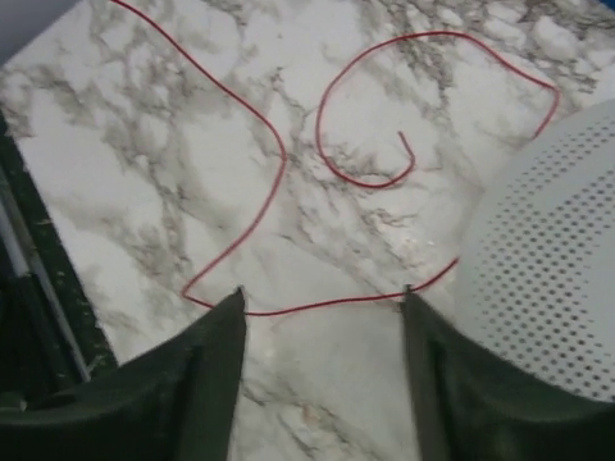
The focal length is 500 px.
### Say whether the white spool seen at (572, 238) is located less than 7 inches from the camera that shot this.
nope

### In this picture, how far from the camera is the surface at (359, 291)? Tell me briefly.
12.1 inches from the camera.

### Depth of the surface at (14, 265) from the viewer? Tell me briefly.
16.5 inches.

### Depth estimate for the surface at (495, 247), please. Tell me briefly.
Looks like 8.7 inches.

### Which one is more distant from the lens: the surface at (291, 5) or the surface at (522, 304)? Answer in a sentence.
The surface at (291, 5) is the more distant one.

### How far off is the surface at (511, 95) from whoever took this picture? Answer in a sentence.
It's 12.6 inches away.

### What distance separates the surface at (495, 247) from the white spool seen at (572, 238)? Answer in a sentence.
It comes to 1.3 inches.

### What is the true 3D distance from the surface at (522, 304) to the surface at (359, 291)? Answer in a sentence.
It's about 4.6 inches.

